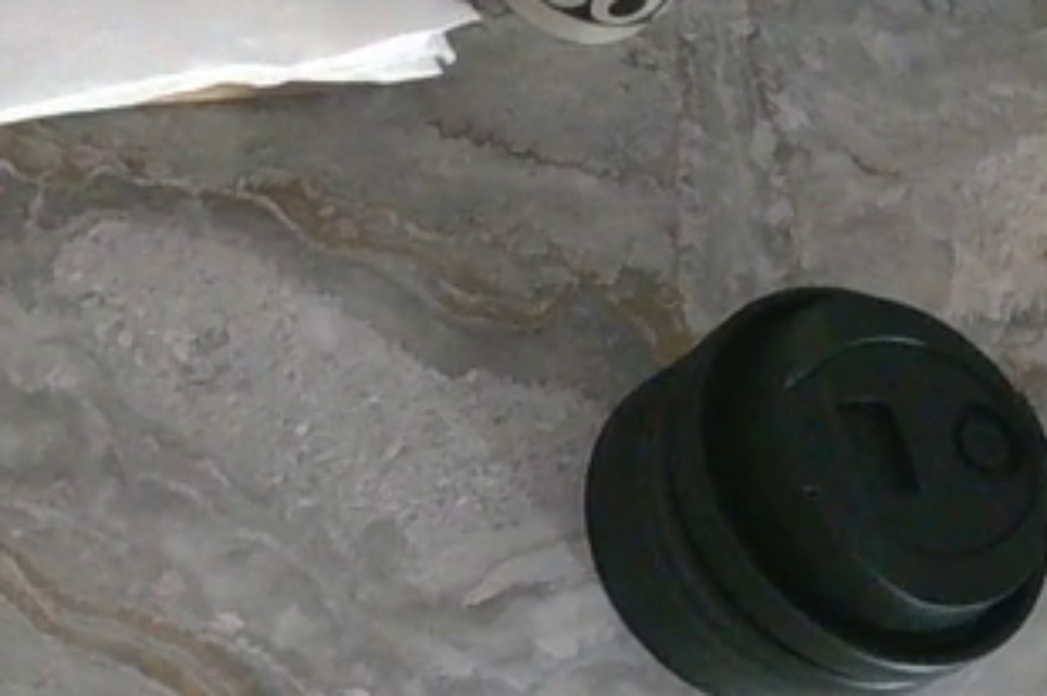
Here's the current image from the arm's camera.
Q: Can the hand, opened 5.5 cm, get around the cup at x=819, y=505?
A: No
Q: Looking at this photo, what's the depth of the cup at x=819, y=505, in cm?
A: 26.2 cm
